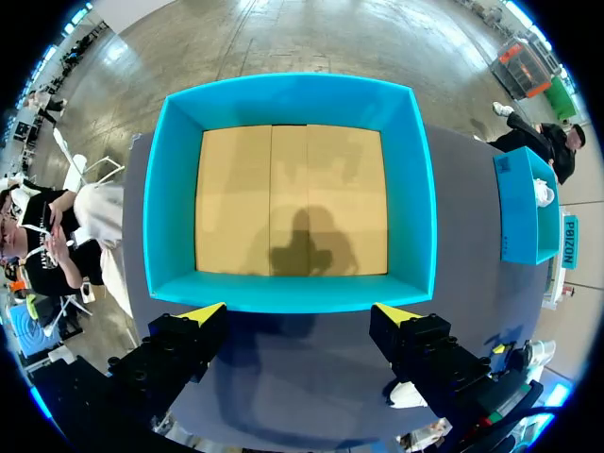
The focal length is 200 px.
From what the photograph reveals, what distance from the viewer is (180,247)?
11.40 inches

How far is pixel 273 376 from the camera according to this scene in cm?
34.4

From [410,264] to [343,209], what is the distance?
146mm

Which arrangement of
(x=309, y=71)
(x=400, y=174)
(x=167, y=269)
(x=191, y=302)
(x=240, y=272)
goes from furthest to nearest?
(x=309, y=71) → (x=240, y=272) → (x=400, y=174) → (x=167, y=269) → (x=191, y=302)

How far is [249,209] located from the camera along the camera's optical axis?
13.35 inches

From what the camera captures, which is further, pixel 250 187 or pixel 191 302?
pixel 250 187

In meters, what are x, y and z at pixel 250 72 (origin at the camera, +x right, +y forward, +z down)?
(-0.372, 1.105, -1.187)

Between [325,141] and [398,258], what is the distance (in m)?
0.243

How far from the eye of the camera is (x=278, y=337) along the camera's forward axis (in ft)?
1.127

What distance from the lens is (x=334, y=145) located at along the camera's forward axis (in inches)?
13.36

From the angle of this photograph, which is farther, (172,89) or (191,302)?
(172,89)

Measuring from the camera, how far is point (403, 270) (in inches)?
11.04

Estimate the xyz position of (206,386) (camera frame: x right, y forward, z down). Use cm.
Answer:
(-23.5, 34.3, 38.8)

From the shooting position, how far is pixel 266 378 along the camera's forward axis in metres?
0.344

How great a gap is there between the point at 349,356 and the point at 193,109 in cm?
54.9

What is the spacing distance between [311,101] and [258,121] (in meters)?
0.113

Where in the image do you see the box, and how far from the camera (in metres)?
(288, 94), 0.251 metres

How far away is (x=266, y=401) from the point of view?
13.54 inches
